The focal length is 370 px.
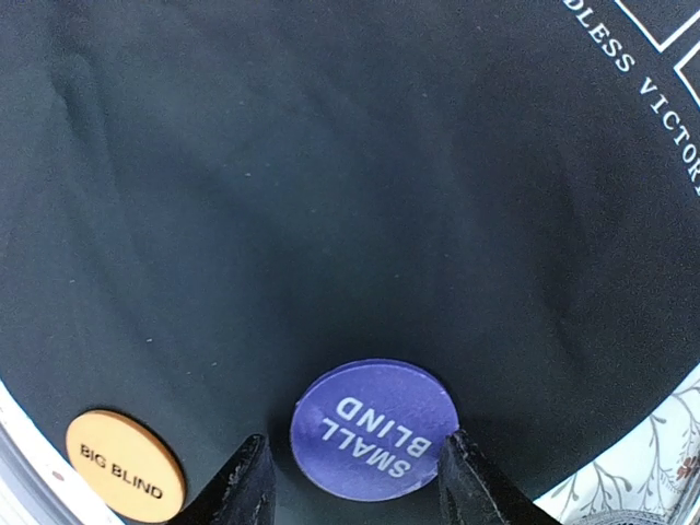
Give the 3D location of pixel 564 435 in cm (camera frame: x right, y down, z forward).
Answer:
(6.4, 5.3, 9.1)

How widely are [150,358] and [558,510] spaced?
15.2 centimetres

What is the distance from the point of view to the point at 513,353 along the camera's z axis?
0.09 meters

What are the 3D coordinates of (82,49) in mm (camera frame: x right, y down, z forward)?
(-84, -66, 83)

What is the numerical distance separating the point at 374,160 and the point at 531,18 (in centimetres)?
6.2

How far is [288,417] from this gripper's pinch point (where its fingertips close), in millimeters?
21

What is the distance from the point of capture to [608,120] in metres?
0.08

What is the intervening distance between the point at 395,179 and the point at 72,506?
18.7cm

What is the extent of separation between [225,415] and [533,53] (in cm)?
13.1

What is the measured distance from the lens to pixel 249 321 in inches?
3.63

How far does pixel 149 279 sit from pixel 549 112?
0.12 metres

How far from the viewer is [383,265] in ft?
0.29

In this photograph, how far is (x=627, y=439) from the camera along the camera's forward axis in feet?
0.33

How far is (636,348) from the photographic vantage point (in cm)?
8.6

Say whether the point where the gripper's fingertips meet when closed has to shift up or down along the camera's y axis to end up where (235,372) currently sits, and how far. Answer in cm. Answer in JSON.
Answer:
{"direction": "up", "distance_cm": 2.2}

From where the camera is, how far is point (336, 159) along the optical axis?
87mm

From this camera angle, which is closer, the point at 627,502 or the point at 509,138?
the point at 509,138

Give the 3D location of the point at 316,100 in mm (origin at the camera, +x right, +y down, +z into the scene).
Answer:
(-9, -39, 85)

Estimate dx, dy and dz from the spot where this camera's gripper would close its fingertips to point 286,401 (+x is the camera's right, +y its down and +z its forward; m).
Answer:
(-0.019, -0.014, 0.001)

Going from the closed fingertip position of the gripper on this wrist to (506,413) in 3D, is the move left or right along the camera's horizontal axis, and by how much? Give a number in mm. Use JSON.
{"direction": "right", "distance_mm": 42}

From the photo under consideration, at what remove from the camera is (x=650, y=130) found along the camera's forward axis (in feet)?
0.26

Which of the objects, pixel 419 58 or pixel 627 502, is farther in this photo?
pixel 627 502

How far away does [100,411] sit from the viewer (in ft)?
0.32

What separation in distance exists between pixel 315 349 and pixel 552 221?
6.9 cm
